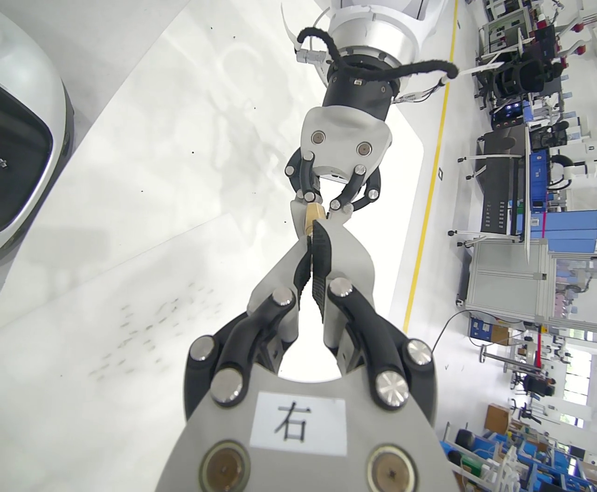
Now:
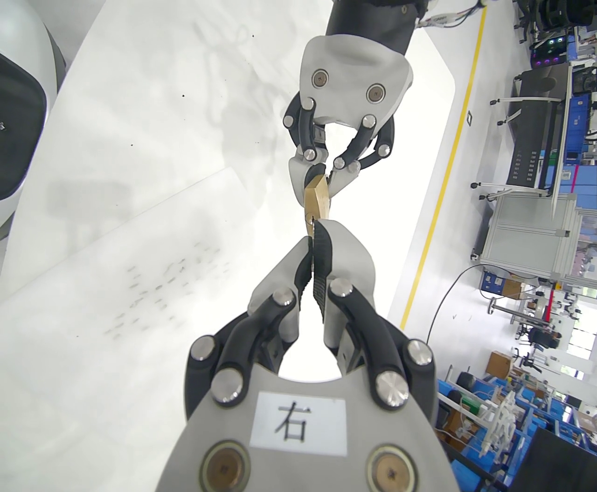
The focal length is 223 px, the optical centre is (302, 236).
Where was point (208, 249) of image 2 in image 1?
[202, 290]
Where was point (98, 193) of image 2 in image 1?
[103, 231]
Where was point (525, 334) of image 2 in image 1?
[520, 383]
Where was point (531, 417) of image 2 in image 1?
[536, 474]
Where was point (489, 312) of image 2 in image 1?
[481, 360]
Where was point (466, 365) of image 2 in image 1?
[463, 422]
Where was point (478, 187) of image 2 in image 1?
[454, 234]
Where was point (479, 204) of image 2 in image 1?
[458, 250]
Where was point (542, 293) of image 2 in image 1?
[530, 338]
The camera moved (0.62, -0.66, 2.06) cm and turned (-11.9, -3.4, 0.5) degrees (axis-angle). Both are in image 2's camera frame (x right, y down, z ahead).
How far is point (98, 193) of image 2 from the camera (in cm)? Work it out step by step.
Match in image 1: (103, 231)
Lens distortion: too large to triangulate
Depth by eye: about 20.4 cm
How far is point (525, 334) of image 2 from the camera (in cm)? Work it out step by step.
Match in image 1: (520, 383)
Lens distortion: too large to triangulate
Depth by eye: about 520.4 cm
